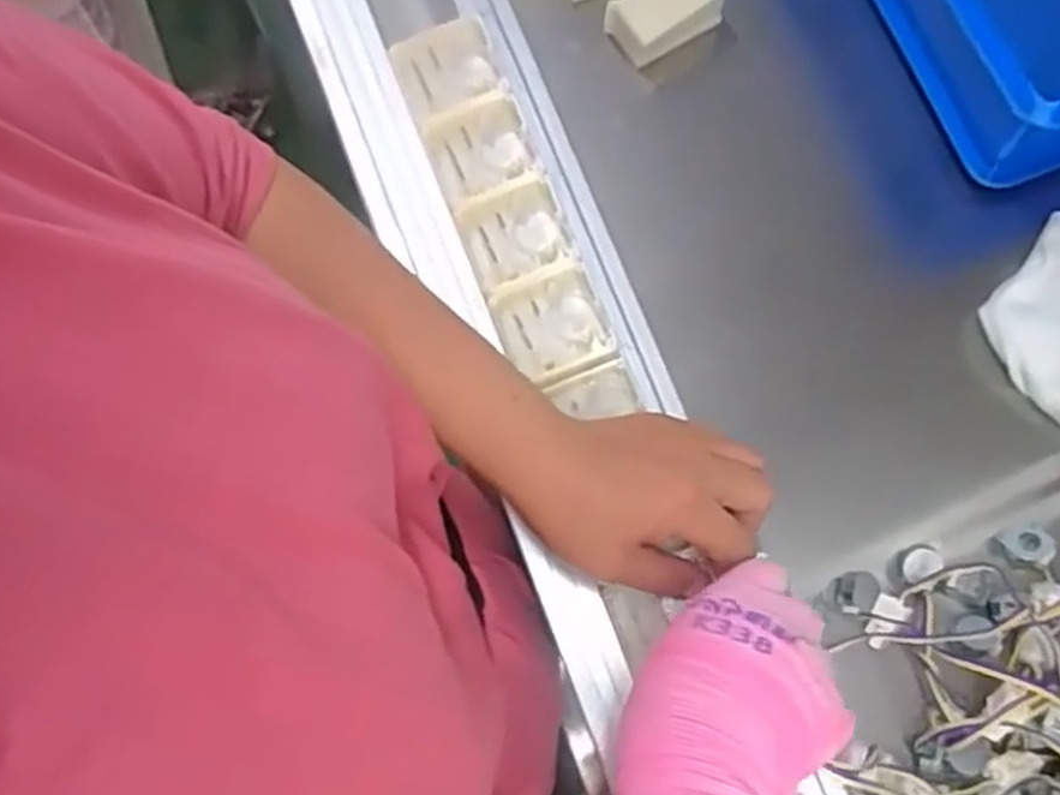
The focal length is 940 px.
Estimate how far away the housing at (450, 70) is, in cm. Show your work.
Edges: (399, 83), (487, 48)
Actual size ≈ 5.1 cm
Size in the image = √((487 − 399)² + (83 − 48)²) = 95 px
Depth = focal length × actual size ÷ size in the image = 940 × 5.1 ÷ 95 = 50.5 cm
